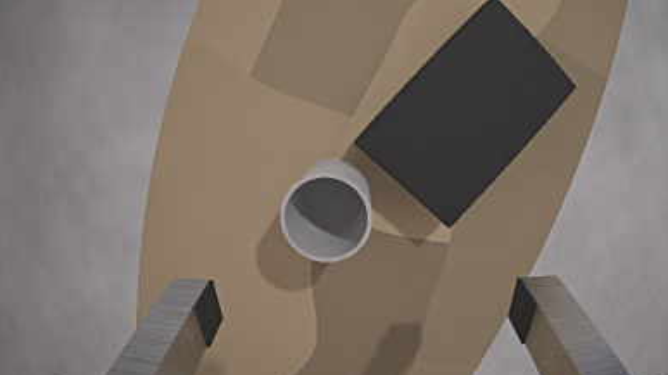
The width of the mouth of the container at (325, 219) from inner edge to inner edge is 3.1 cm.
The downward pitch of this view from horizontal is 78°.
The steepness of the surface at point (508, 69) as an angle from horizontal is 0°.
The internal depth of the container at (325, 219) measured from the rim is 4.0 cm.
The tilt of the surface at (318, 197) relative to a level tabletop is 0°.
